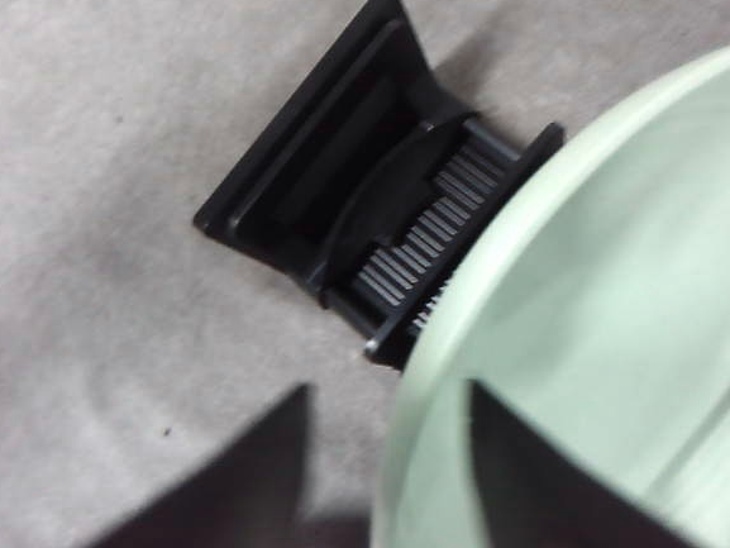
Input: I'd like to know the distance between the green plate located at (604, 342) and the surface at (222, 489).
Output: ~0.113 metres
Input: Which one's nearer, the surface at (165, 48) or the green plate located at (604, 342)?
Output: The green plate located at (604, 342)
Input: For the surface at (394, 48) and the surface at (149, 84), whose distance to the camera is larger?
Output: The surface at (149, 84)
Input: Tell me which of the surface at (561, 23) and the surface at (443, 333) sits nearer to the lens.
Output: The surface at (443, 333)
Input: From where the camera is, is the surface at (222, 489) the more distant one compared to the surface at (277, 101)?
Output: No
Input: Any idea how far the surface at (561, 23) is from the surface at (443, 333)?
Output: ~0.228 metres
